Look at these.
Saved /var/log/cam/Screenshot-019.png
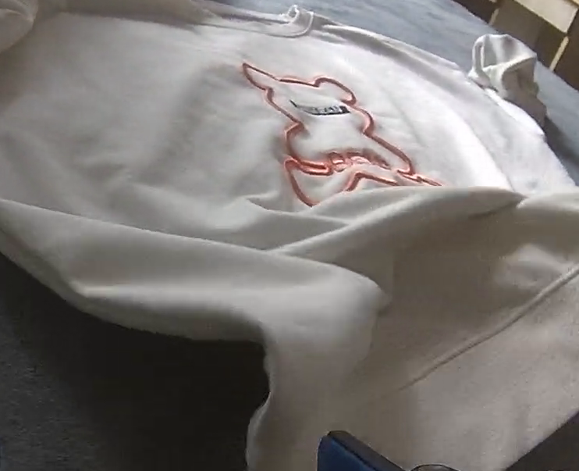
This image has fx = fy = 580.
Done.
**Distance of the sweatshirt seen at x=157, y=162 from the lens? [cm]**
31.2 cm

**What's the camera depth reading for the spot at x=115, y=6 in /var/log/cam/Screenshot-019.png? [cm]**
45.9 cm

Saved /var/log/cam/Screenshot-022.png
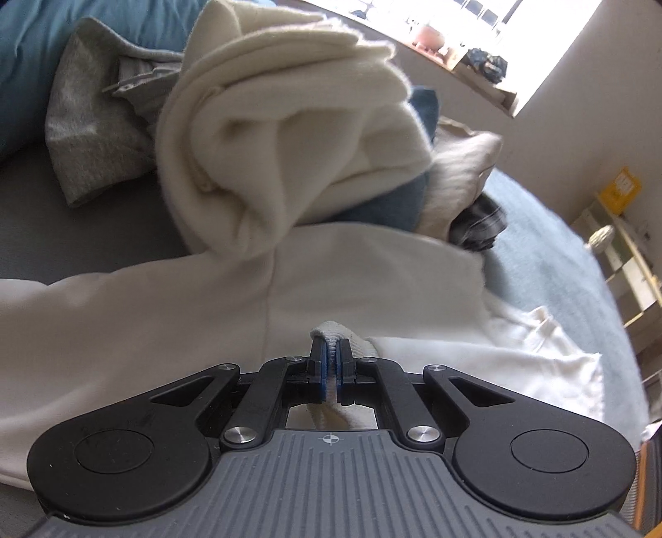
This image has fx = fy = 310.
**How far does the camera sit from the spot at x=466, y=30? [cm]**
138.1 cm

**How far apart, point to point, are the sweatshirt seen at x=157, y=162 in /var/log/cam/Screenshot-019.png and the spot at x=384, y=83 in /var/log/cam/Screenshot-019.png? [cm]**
30.7 cm

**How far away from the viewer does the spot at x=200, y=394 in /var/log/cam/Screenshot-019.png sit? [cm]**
21.1 cm

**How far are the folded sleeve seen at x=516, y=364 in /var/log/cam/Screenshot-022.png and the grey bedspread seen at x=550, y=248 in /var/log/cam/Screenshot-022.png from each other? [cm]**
47.1 cm

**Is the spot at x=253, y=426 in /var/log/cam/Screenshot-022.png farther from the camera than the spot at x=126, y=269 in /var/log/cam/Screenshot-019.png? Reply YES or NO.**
NO

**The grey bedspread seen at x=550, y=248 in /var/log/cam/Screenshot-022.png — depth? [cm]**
59.1 cm

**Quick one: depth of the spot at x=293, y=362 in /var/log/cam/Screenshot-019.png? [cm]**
15.5 cm

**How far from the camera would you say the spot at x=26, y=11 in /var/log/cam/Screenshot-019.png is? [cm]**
36.4 cm

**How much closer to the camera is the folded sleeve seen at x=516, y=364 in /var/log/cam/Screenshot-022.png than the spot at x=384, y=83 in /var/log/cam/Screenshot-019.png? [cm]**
27.4 cm

